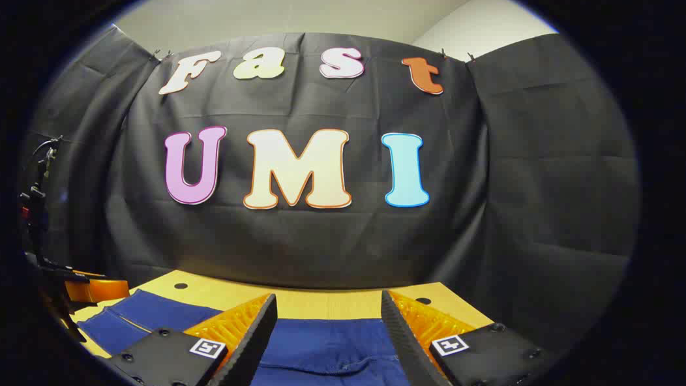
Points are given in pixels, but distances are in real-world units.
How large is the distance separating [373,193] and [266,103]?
1.751ft

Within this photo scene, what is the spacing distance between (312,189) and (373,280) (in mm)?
429

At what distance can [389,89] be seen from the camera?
2.412ft

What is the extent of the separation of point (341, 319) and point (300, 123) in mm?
707

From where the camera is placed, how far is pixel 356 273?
688mm

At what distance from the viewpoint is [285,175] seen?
0.66m

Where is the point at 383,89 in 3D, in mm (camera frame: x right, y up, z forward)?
(168, 467, 733)

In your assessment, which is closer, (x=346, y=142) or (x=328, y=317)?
(x=328, y=317)

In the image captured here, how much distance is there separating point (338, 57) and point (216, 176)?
740mm

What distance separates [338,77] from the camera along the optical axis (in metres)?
0.72

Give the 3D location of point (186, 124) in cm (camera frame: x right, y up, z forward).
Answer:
(-60.6, 32.2, 61.4)

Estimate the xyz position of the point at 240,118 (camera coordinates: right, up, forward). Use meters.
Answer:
(-0.364, 0.311, 0.654)

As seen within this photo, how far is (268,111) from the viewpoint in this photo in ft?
2.21

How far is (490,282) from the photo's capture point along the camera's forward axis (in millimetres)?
666

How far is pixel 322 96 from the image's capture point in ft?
2.31

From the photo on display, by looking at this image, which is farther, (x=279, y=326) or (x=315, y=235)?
(x=315, y=235)

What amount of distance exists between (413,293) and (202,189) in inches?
33.58

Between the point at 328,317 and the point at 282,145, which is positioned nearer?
the point at 328,317

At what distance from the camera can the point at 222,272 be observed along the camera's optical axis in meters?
0.63

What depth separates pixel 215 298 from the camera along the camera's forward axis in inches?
18.69

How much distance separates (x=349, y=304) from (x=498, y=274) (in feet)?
2.12
